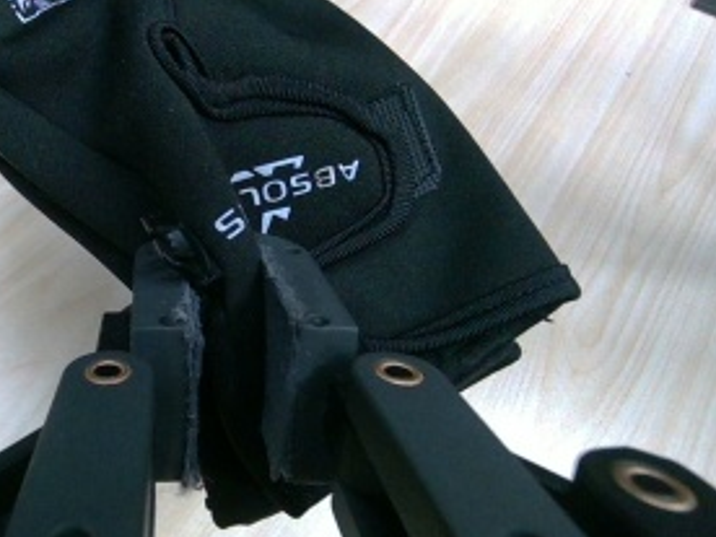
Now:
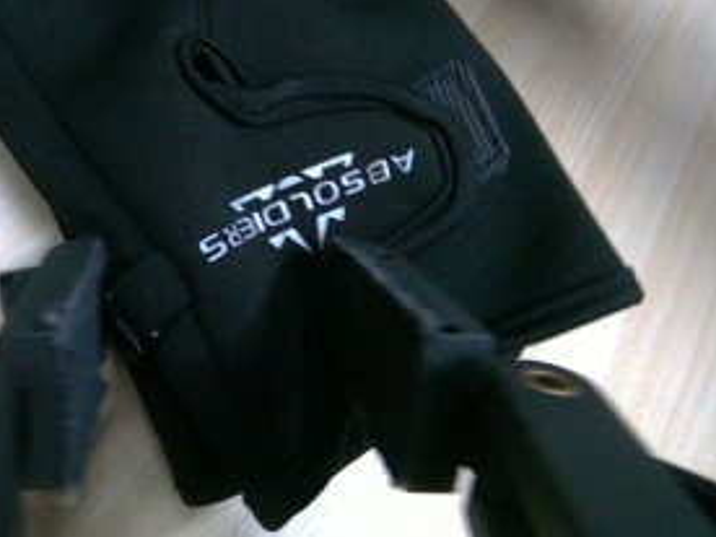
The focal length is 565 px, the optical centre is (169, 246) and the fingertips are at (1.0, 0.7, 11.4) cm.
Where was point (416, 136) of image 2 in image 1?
[361, 147]
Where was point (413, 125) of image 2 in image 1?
[360, 137]
